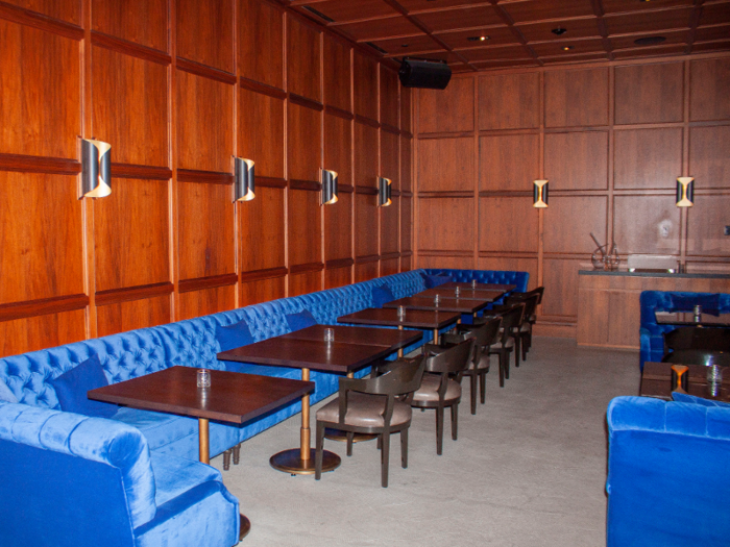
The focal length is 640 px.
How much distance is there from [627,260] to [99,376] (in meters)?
7.63

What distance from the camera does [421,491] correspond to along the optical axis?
3.93 meters

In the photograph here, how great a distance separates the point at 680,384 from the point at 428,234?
6.78 meters

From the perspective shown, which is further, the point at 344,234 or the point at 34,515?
the point at 344,234

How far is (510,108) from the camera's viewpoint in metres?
9.62

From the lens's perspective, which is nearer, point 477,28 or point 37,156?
point 37,156

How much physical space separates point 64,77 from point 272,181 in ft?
7.96

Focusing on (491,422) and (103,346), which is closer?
(103,346)

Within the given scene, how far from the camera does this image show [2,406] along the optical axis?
273 centimetres

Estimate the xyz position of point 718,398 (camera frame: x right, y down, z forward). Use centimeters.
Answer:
(187, 66, 338)

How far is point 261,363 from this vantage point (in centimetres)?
413

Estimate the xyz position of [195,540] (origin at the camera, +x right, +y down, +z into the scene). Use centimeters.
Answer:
(-72, 113, 269)

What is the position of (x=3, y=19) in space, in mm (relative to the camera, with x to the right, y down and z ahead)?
(-2071, -1458, 3650)

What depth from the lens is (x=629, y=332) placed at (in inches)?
327

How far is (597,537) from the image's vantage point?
3367 millimetres

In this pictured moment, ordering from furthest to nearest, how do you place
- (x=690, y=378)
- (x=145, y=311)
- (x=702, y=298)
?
1. (x=702, y=298)
2. (x=145, y=311)
3. (x=690, y=378)

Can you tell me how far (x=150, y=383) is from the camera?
3543 mm

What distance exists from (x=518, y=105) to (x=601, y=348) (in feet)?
12.4

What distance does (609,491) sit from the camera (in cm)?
274

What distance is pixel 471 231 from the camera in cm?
998

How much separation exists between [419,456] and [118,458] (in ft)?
8.47

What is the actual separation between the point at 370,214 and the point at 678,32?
4334 millimetres

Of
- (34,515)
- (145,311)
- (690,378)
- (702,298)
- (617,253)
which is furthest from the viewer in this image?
(617,253)
